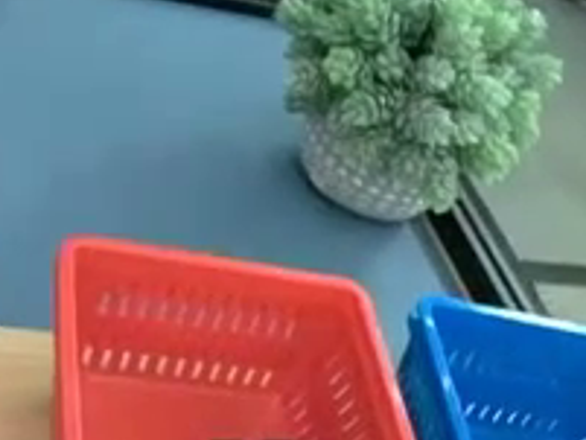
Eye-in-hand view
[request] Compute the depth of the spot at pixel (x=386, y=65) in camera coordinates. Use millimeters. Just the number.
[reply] 498
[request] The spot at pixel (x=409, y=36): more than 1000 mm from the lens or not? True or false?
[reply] False
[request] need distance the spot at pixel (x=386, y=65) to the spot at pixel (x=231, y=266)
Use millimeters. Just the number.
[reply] 203
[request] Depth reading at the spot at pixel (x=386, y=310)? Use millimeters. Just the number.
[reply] 517
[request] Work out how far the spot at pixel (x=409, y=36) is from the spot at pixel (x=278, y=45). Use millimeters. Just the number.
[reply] 193
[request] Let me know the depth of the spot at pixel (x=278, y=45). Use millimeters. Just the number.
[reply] 682
